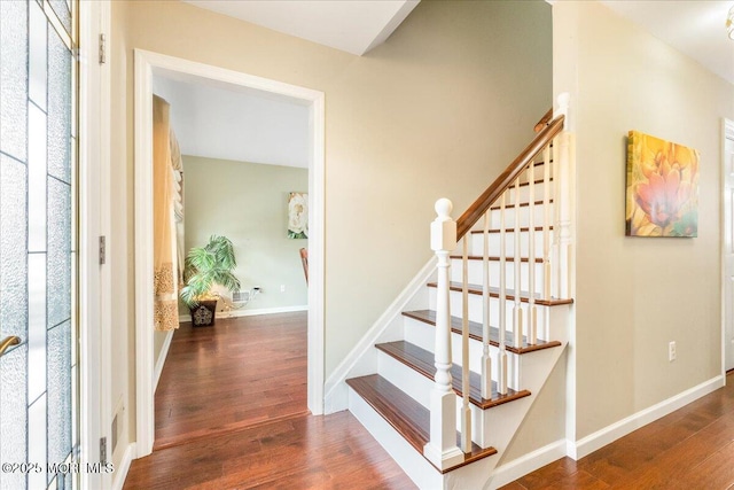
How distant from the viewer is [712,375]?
7.72 feet

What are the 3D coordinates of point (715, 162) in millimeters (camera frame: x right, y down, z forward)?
(2628, -623, 2346)

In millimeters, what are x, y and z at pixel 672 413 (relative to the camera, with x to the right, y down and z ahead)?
(1998, 1102, 2031)

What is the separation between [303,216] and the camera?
219 inches

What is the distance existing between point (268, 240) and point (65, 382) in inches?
174

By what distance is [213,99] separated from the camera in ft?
9.94

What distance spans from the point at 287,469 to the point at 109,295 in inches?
44.8

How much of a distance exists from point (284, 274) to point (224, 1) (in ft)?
13.9

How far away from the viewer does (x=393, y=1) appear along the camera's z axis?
1.65 meters

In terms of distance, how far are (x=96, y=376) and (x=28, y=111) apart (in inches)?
35.3

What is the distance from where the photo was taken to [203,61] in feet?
5.71

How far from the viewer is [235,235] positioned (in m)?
5.10

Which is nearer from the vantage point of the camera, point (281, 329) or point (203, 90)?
point (203, 90)

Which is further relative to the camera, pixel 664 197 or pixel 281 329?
pixel 281 329

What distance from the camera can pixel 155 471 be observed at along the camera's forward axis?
1511 mm

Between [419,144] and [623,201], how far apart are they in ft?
4.39

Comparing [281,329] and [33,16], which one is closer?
[33,16]

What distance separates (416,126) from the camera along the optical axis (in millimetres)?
2375

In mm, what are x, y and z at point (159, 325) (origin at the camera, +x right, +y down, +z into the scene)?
(-1267, 491, 1901)

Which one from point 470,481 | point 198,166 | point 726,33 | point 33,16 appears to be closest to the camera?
point 33,16

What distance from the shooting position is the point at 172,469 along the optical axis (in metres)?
1.52

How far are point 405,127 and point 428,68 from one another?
0.54 metres

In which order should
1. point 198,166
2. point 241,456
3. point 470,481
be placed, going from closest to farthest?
point 470,481 < point 241,456 < point 198,166
